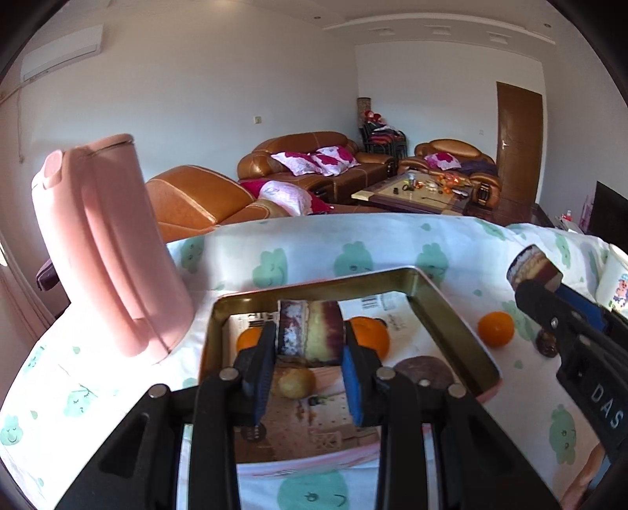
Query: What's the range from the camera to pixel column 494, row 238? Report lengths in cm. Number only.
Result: 24.4
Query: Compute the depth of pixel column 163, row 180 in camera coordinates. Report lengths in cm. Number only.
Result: 102.2
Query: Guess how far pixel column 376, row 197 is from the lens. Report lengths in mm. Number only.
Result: 1579
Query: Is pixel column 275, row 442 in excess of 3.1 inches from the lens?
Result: yes
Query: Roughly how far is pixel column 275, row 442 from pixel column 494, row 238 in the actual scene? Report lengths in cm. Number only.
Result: 33.3
